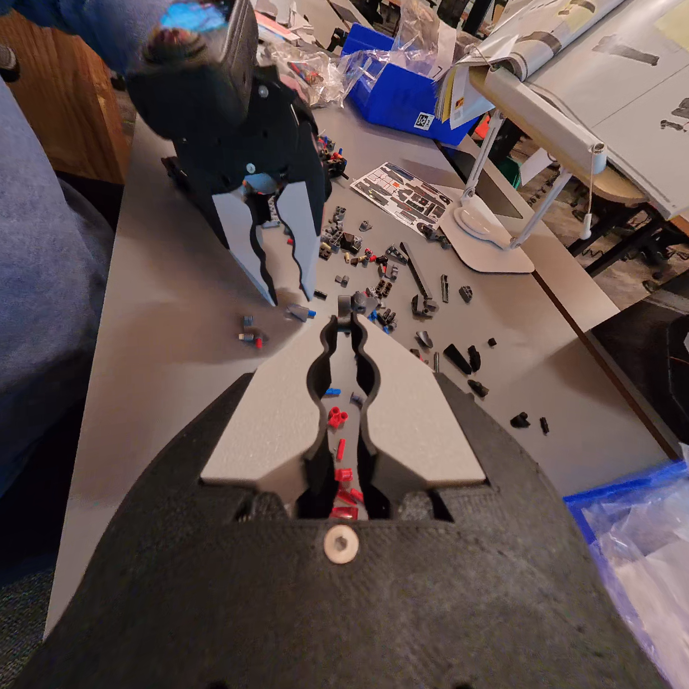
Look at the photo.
Operator: What is the true 3D distance from pixel (679, 563) to pixel (680, 508)?
Robot: 40 millimeters
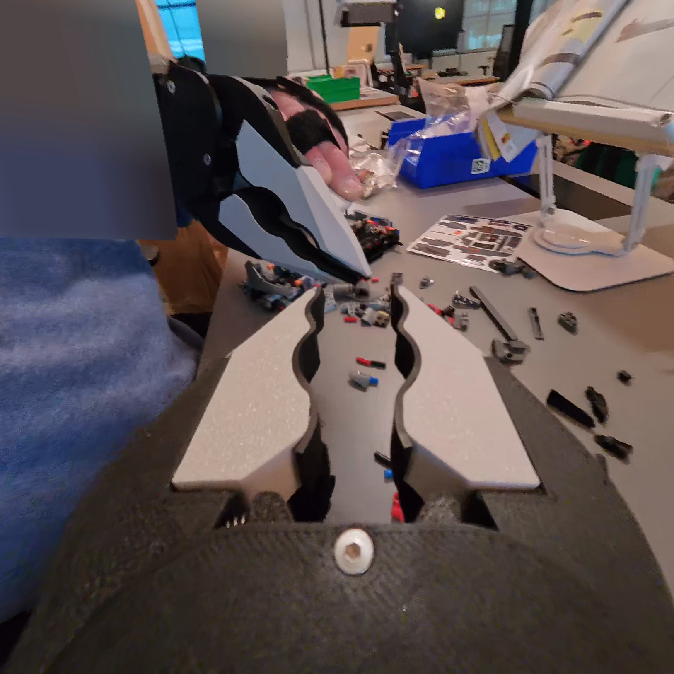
Operator: What is the true 3D distance from pixel (364, 395) to pixel (482, 202)?
Robot: 508 millimeters
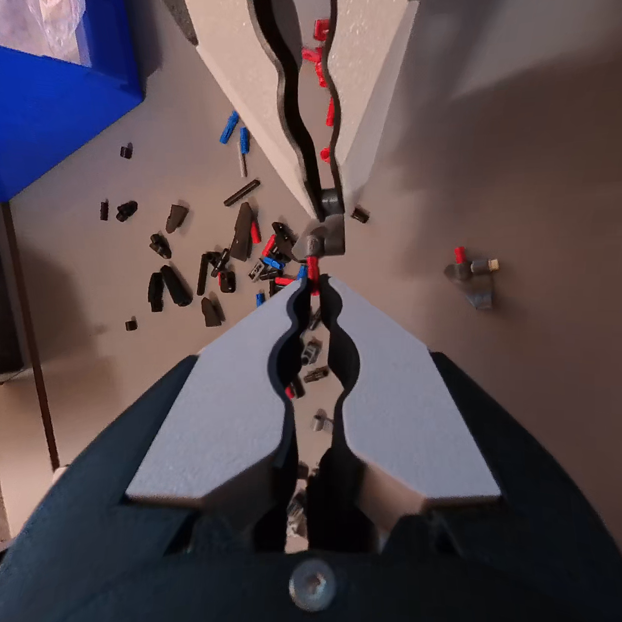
Operator: What is the true 3D distance from pixel (406, 403) to pixel (38, 191)?
Robot: 473 millimeters
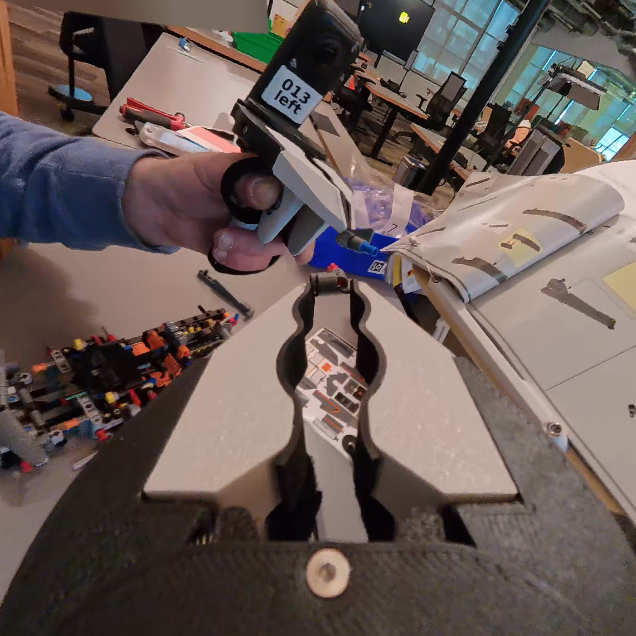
Operator: What is the true 3D distance from pixel (345, 300) to pixel (241, 291)?
Robot: 183 millimeters
